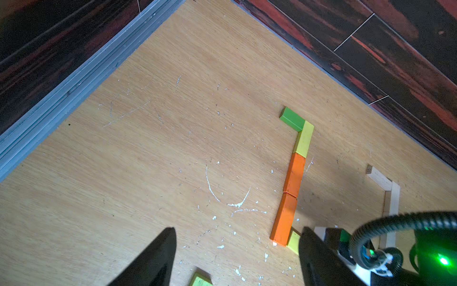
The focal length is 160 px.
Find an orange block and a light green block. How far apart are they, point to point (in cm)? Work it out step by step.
Orange block: at (288, 206), depth: about 32.4 cm
Light green block: at (292, 119), depth: about 38.9 cm
Offset across the image: about 17.6 cm
Depth offset = 38.9 - 32.4 = 6.5 cm
Straight-line distance = sqrt(offset across the image^2 + depth offset^2) = sqrt(17.6^2 + 6.5^2) = 18.8 cm
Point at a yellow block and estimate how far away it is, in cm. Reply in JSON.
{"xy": [294, 237], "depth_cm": 31.7}
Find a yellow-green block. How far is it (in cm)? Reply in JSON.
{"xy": [303, 138], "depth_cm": 38.6}
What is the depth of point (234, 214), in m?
0.299
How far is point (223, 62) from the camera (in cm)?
38.6
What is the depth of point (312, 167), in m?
0.386
